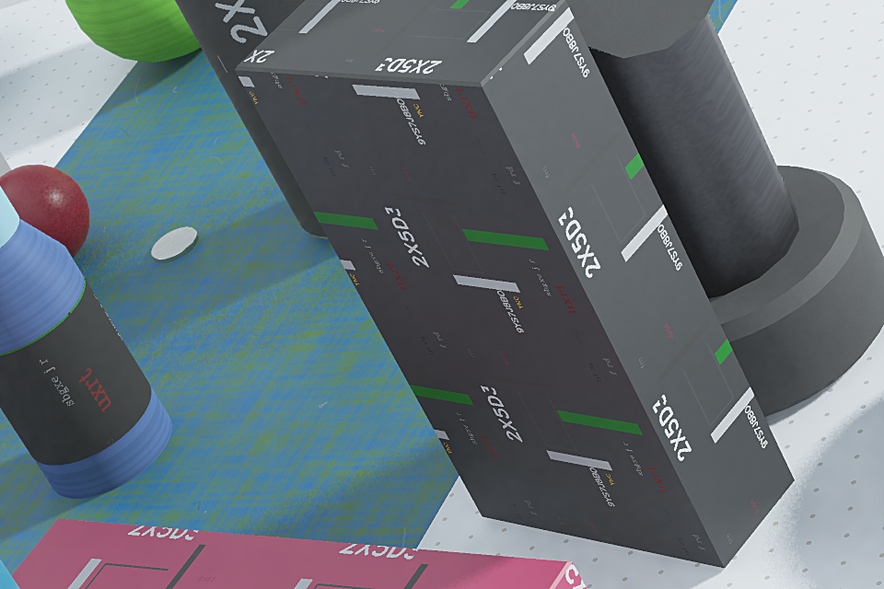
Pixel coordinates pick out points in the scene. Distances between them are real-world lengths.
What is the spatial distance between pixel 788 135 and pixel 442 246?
219mm

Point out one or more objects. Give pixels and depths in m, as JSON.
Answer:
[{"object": "box", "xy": [521, 268], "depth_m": 0.774}]

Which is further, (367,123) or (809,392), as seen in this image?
(809,392)

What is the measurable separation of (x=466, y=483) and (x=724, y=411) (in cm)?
9.7

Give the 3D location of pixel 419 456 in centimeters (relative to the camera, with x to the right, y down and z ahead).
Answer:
(-0.7, 5.0, 91.8)

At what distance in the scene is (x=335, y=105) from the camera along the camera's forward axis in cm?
77.7

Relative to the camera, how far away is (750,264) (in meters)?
0.850

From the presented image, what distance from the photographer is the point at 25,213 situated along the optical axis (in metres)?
1.091

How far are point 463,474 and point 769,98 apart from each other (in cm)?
20.2

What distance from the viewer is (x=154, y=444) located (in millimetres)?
980

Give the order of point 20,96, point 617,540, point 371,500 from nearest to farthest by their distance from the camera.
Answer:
point 617,540 → point 371,500 → point 20,96

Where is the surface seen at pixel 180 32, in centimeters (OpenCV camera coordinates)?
(-10.3, -10.3, 118.6)

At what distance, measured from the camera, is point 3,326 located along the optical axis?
0.942 m

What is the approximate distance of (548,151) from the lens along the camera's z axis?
0.748 meters

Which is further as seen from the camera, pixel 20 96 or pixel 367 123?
pixel 20 96

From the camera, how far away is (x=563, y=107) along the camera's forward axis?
0.750m

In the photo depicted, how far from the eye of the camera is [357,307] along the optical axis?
1003 mm

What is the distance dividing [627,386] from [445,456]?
14.2cm
